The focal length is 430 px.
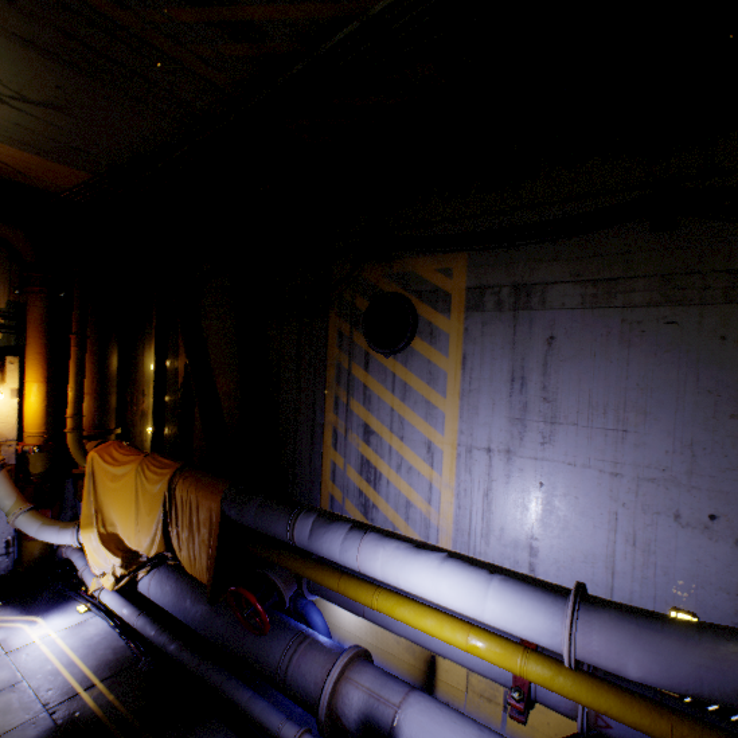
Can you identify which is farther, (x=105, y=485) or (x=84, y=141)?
(x=105, y=485)

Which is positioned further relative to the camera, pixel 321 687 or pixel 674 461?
pixel 321 687

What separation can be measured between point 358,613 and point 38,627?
5.09 m

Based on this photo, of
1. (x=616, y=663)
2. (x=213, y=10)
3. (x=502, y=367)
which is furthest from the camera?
(x=502, y=367)

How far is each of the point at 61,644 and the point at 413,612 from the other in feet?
17.4

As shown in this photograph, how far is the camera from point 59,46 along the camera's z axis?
4.03 metres

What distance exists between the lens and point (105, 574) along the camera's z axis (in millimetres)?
6996

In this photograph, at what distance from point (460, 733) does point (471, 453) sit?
2.68 meters

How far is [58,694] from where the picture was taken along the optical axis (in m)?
5.03

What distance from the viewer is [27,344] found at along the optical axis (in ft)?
25.3

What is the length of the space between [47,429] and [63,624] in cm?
348

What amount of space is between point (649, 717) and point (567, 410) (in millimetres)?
2492

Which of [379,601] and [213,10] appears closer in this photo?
[213,10]

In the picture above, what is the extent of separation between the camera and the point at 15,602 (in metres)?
6.75

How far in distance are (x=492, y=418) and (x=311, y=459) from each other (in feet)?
9.41

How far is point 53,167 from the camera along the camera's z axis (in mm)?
6725

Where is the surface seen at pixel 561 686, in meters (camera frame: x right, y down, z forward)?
(1.54, 2.57, 3.56)

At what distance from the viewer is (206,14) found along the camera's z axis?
3637mm

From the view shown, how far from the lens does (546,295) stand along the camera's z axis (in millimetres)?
4700

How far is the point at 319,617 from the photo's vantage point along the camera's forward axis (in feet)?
20.3

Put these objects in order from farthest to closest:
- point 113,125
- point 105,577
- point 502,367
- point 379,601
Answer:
point 105,577 → point 113,125 → point 502,367 → point 379,601

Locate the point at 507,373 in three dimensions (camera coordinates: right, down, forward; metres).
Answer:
(1.53, 0.05, 4.91)

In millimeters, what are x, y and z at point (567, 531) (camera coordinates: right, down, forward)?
(2037, 1681, 4548)
